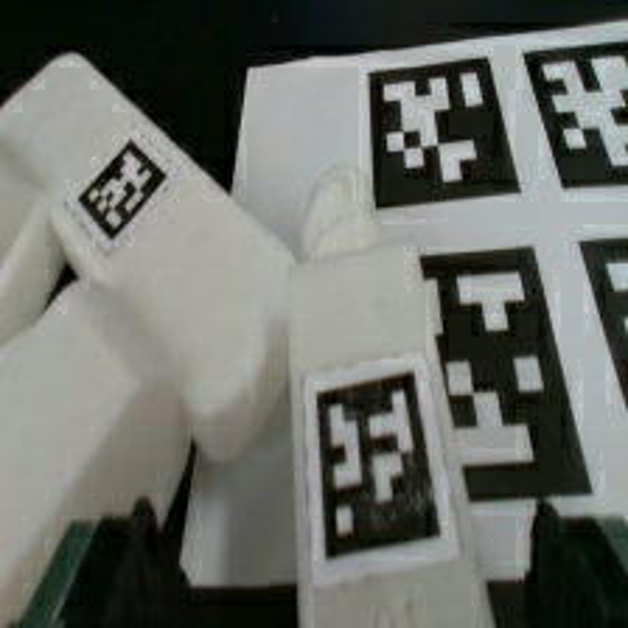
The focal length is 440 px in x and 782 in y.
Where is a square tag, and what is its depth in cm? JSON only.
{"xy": [435, 133], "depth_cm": 16.6}
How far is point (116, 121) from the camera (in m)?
0.15
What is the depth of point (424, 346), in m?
0.09
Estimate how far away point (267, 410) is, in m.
0.11
